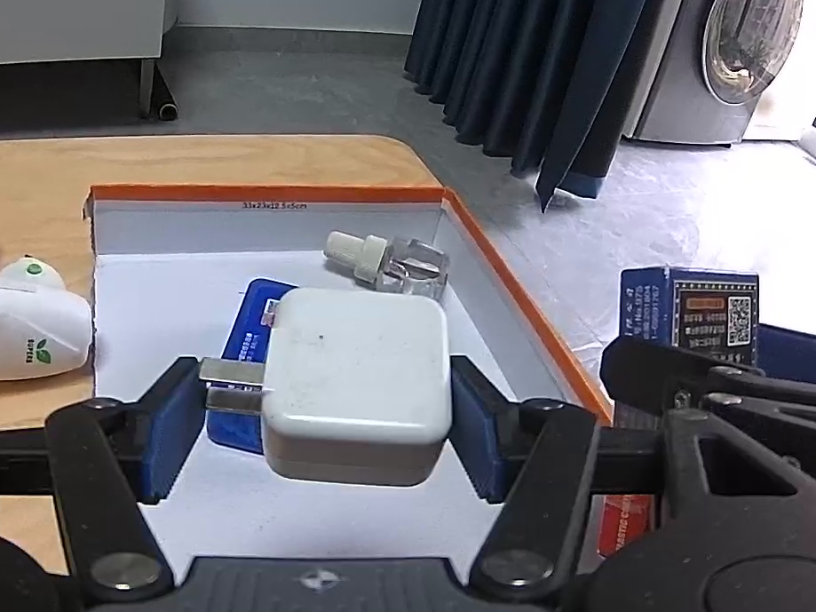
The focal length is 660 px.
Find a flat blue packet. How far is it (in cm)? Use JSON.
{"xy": [252, 325], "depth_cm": 31.2}
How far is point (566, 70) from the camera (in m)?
1.245
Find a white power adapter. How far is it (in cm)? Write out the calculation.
Location: (359, 392)
Opposite edges: (200, 375), (449, 394)
Apparent size = sqrt((449 - 200)^2 + (394 - 375)^2) = 250 px
Real size ≈ 5.1 cm
Depth = focal length * real size / apparent size = 660 * 5.1 / 250 = 13.5 cm
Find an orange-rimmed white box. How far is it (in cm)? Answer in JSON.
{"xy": [486, 255], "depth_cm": 38.3}
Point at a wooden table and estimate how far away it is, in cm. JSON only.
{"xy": [43, 170], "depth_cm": 45.3}
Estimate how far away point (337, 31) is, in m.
1.754
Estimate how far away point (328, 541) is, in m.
0.257
